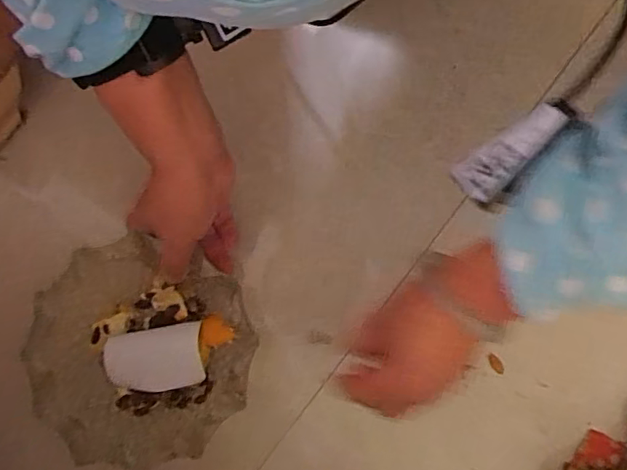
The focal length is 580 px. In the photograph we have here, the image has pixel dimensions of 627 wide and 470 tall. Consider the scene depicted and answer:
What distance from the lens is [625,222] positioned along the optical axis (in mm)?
252

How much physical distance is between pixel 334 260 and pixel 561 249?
9.29 inches

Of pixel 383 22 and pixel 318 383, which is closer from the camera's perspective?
pixel 318 383

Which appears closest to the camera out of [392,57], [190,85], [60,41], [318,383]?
[60,41]

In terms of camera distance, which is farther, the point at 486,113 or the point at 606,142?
the point at 486,113

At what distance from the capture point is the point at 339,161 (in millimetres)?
505

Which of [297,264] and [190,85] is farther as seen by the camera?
[297,264]

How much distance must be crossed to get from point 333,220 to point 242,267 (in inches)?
3.41

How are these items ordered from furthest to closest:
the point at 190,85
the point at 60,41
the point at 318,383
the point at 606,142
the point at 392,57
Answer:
the point at 392,57 → the point at 318,383 → the point at 190,85 → the point at 60,41 → the point at 606,142

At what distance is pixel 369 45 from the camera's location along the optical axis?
0.520m

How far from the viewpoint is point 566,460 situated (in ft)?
1.482

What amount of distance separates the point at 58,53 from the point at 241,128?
0.637 feet

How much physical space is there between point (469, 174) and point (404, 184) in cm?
17.8

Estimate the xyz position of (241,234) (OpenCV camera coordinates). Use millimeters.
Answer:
(-58, 0, 472)

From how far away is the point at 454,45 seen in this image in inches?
20.53

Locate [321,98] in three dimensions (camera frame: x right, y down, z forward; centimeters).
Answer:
(0.7, -12.1, 51.6)

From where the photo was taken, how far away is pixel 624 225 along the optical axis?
253 mm

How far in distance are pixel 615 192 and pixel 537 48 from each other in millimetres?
311

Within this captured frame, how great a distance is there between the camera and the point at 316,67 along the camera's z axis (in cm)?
52.1

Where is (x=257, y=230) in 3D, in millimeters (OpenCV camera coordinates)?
(-46, -4, 478)

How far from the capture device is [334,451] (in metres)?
0.466

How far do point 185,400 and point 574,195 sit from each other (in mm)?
327

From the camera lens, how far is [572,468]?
1.472 ft
